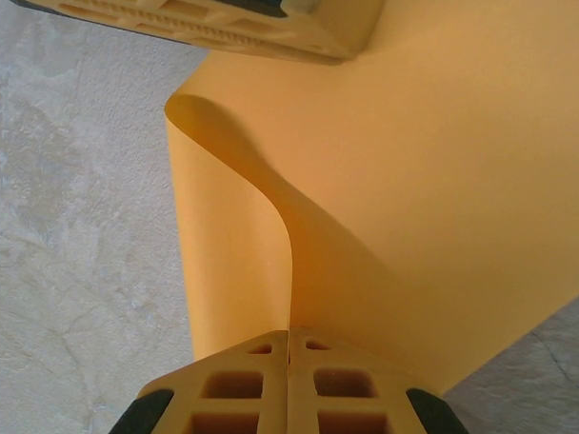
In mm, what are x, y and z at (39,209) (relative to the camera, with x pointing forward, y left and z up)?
(136, 92, 3)

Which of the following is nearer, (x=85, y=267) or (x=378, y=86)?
(x=378, y=86)

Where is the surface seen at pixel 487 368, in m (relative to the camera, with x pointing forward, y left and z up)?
(0.080, -0.042, -0.033)

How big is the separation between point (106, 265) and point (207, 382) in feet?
0.24

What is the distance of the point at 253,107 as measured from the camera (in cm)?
9.5

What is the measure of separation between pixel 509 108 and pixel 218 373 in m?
0.08

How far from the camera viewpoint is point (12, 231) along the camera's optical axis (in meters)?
0.14

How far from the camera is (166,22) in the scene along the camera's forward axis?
6.0 cm

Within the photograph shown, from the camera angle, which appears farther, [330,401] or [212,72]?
[212,72]

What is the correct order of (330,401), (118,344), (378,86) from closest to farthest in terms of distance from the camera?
(330,401), (378,86), (118,344)

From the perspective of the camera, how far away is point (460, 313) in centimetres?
8.1

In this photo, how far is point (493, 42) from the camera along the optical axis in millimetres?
73

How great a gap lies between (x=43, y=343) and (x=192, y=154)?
0.339ft

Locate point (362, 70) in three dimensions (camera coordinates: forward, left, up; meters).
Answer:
(0.084, -0.016, 0.033)

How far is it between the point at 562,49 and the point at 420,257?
4.8cm

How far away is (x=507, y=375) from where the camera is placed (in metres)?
0.08

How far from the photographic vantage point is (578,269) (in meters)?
0.07

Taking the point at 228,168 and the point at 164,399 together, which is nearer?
the point at 164,399

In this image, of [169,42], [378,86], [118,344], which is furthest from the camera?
[118,344]

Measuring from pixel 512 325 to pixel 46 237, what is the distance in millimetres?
148

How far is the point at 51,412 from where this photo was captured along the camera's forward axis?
0.479ft

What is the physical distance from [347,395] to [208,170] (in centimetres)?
6.4

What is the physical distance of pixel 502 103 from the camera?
74 millimetres
